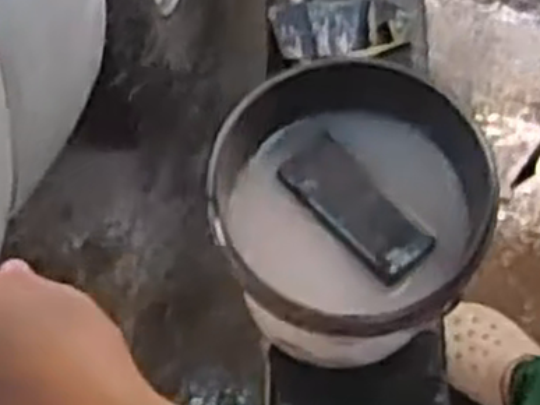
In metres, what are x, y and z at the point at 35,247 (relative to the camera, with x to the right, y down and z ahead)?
(-0.318, 0.062, 1.510)

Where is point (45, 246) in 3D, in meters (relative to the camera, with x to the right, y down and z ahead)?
(-0.305, 0.060, 1.511)

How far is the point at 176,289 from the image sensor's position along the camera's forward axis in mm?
1561

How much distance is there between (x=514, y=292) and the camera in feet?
4.911

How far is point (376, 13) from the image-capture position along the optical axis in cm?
119.4

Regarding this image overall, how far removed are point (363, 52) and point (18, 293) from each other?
27.79 inches

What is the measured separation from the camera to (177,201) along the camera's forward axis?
5.128ft

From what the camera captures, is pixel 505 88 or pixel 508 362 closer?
pixel 508 362

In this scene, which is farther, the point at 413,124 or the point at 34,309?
the point at 413,124

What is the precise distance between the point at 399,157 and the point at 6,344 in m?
0.519

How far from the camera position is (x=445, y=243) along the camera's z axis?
92.9 centimetres

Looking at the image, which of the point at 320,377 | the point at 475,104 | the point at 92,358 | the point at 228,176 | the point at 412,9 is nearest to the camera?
the point at 92,358

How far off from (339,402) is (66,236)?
58.2 centimetres

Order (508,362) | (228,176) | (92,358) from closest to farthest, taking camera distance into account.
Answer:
1. (92,358)
2. (228,176)
3. (508,362)

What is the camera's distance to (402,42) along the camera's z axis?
3.833 feet

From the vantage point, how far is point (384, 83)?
92.3 cm

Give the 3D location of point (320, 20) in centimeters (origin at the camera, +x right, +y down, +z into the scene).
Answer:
(5.5, -19.9, 118.8)

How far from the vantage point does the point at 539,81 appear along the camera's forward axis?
1663 millimetres

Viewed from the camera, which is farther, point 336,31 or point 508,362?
point 508,362

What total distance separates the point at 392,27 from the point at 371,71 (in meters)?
0.285

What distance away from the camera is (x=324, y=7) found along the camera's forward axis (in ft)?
3.923

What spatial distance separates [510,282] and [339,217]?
63.6 centimetres

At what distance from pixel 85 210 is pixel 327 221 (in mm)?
669
